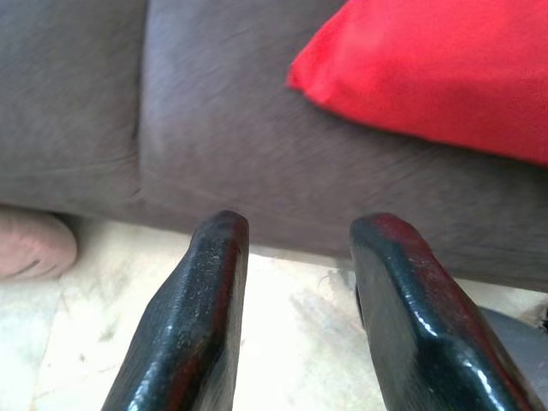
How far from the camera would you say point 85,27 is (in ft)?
1.003

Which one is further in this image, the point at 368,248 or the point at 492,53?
the point at 492,53

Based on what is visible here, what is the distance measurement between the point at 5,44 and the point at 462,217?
0.416 m

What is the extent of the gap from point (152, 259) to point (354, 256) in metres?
0.724

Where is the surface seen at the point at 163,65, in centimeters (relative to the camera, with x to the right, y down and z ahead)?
(-9.6, -11.8, 29.5)

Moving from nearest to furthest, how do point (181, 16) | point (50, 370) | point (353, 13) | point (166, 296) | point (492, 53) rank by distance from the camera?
point (166, 296) → point (492, 53) → point (353, 13) → point (181, 16) → point (50, 370)

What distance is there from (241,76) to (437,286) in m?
0.242

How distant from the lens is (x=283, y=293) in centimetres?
66.4

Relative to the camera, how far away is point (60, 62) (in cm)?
30.8

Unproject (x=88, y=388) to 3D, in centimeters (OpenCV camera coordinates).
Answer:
(-39.3, 39.0, 71.9)

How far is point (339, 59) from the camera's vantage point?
0.688ft

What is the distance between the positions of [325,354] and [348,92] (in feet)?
1.760

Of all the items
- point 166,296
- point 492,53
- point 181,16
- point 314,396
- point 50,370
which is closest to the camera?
point 166,296

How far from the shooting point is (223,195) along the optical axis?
0.296m

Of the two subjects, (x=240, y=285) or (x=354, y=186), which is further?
(x=354, y=186)

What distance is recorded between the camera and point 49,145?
32.3 cm

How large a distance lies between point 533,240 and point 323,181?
0.153 metres

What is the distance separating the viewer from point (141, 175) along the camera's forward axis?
32.1 centimetres

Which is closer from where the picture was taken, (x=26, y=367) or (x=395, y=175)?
(x=395, y=175)

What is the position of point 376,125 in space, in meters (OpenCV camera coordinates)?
(0.064, -0.049, 0.217)

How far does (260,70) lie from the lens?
0.263 meters

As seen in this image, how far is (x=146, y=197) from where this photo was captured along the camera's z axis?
0.332 meters
